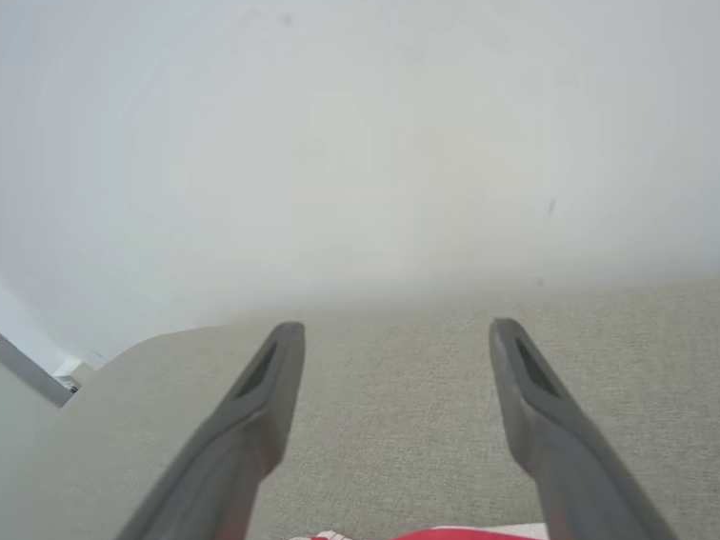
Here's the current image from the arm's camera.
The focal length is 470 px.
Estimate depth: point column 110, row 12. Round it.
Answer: about 56cm
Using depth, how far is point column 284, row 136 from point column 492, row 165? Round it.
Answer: about 24cm
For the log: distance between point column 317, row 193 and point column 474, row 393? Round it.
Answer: about 35cm
